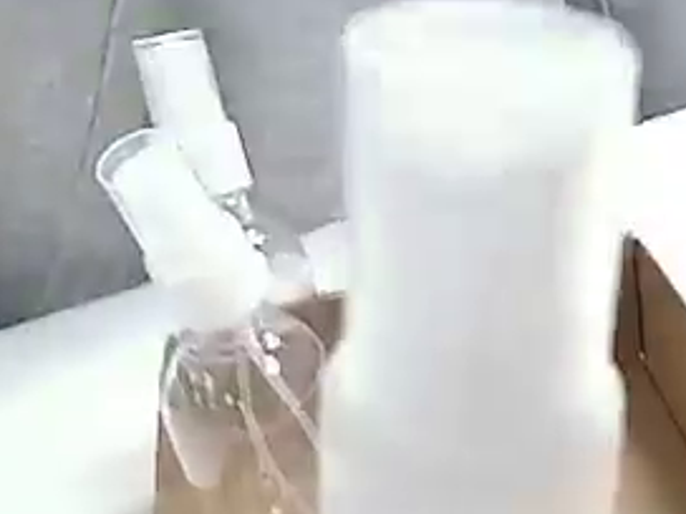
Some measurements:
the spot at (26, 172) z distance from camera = 53.0 cm
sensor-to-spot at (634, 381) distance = 39.0 cm
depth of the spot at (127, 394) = 46.7 cm
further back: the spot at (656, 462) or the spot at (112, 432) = the spot at (112, 432)
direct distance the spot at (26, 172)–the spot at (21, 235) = 3.1 cm
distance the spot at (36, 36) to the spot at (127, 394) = 15.5 cm
